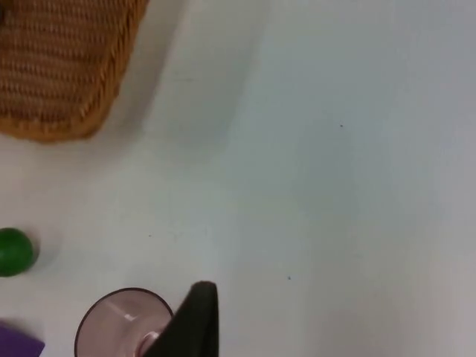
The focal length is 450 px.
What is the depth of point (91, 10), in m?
0.50
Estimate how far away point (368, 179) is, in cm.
43.9
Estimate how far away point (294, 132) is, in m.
0.47
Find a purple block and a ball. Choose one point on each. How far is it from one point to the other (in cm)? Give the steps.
Purple block: at (18, 346), depth ≈ 38.7 cm
Ball: at (15, 252), depth ≈ 40.6 cm
Difference in the image plane ≈ 7.8 cm
Depth difference = 40.6 - 38.7 = 1.9 cm
Total distance = sqrt(difference in the image plane^2 + depth difference^2) = sqrt(7.8^2 + 1.9^2) = 8.0 cm
